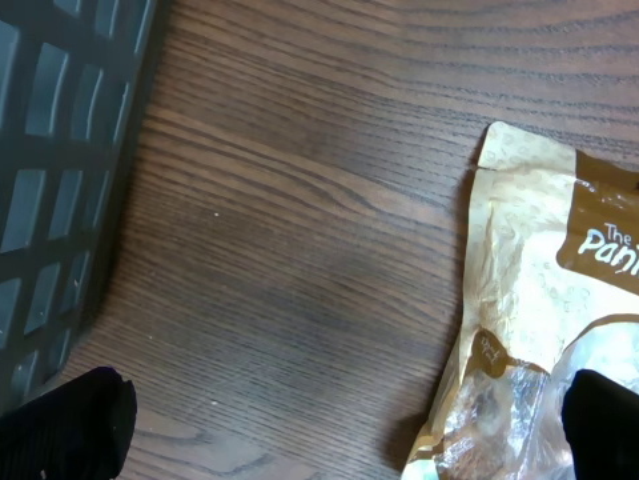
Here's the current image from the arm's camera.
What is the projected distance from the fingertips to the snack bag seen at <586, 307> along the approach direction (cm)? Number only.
9.5
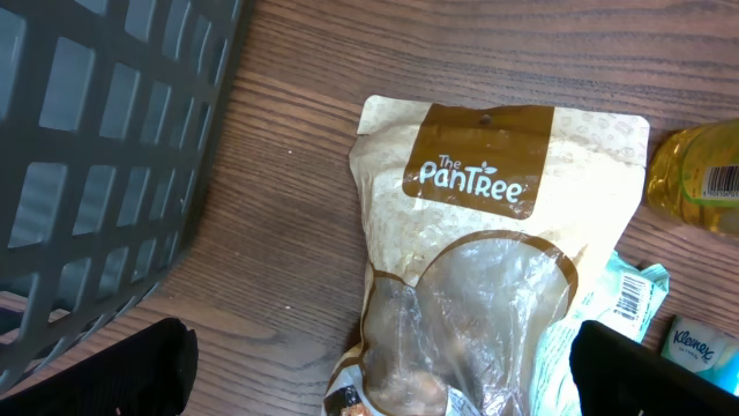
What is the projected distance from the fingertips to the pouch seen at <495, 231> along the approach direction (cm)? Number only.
10.2
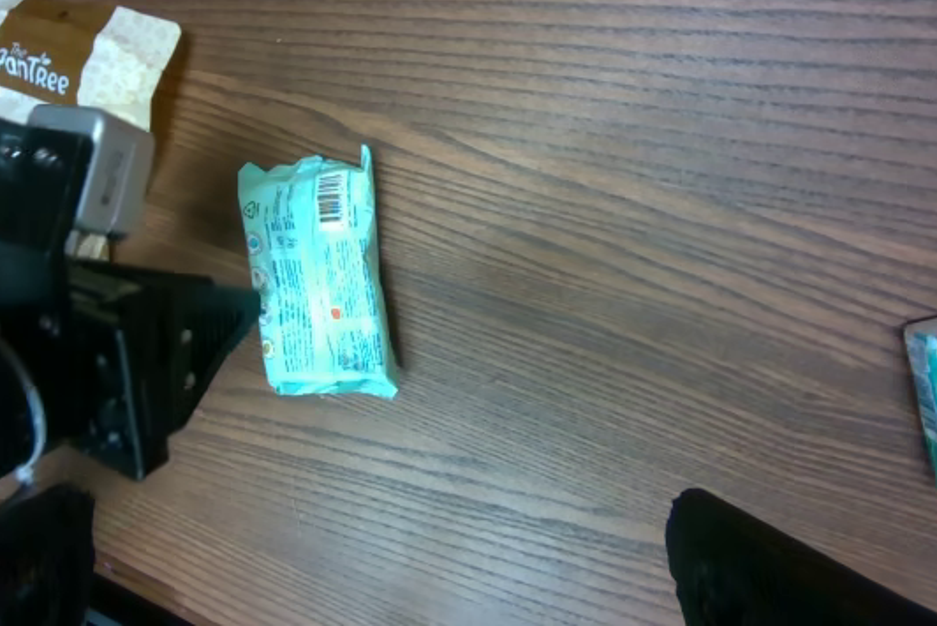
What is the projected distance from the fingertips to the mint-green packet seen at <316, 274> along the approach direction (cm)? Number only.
20.5
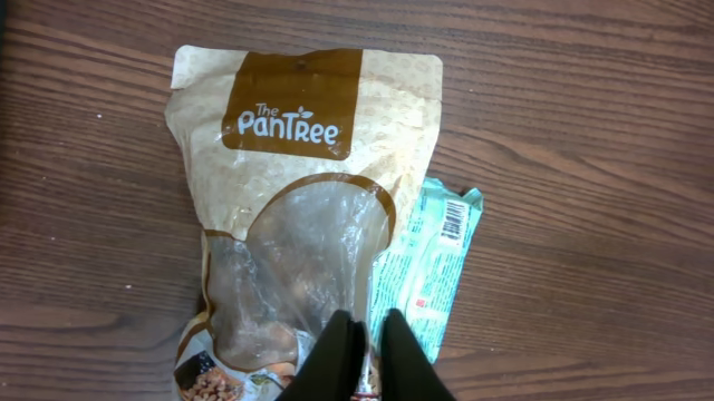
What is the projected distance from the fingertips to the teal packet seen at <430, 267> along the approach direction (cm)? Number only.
12.2
